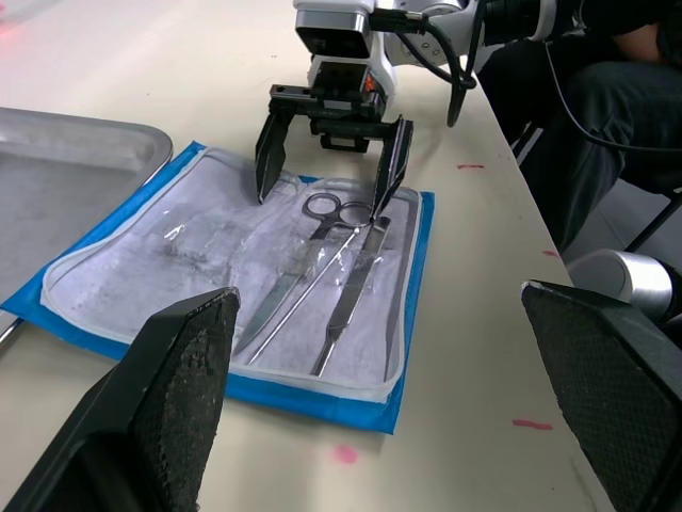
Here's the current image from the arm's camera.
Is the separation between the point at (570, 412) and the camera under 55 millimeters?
no
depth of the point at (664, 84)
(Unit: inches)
34.3 inches
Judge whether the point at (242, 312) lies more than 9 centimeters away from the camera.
yes
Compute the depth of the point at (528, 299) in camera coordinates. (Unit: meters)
0.099 meters
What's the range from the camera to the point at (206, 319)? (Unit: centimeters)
8.0 centimeters
